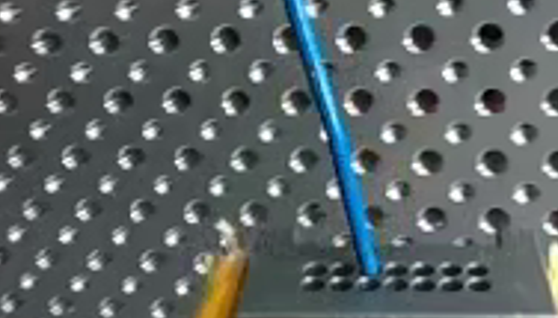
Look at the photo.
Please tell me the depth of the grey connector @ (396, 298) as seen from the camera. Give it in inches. ~4.4 inches
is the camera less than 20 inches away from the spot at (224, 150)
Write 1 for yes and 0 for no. 1
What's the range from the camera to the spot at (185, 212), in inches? ~12.2 inches
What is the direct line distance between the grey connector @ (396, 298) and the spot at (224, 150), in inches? ~7.4 inches
